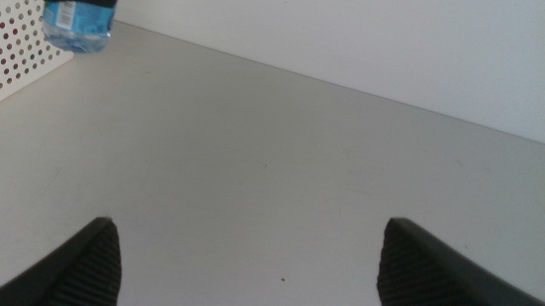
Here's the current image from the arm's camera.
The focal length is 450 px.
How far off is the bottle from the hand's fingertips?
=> 343 millimeters
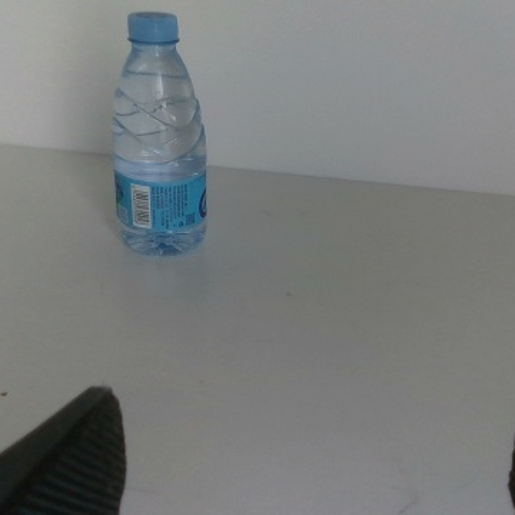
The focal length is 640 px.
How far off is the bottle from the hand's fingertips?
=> 363 millimeters
